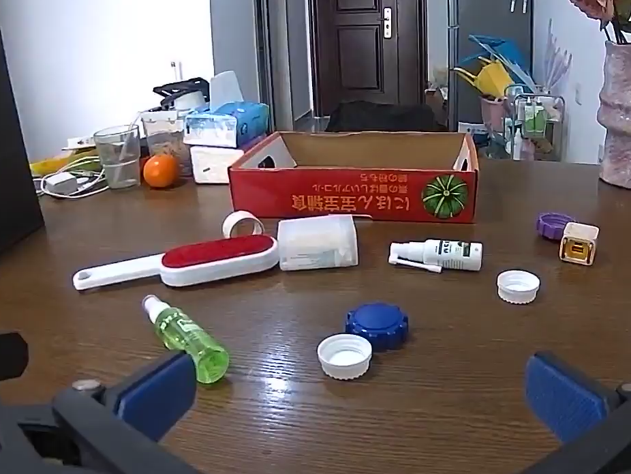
1. Rotate the picture 90 degrees clockwise. Does the purple ridged bottle cap at (x=552, y=224) end up below or above the blue cap at (x=381, y=322)?
(1) below
(2) above
1
2. If you rotated this photo by 180 degrees, would the purple ridged bottle cap at (x=552, y=224) be the higher of the two, compared with the blue cap at (x=381, y=322)?
(1) yes
(2) no
2
3. Split the photo with one vertical cut so the blue cap at (x=381, y=322) and the purple ridged bottle cap at (x=552, y=224) land in different parts: is the purple ridged bottle cap at (x=552, y=224) in the left or right part?
(1) left
(2) right
2
4. If the picture were mirrored top-to-bottom, would the blue cap at (x=381, y=322) then sit nearer the bottom edge than the purple ridged bottle cap at (x=552, y=224)?
(1) no
(2) yes
1
5. Would a gripper nudging the cardboard box at (x=423, y=178) straight to the image's vertical midline push it left or right?
(1) right
(2) left
2
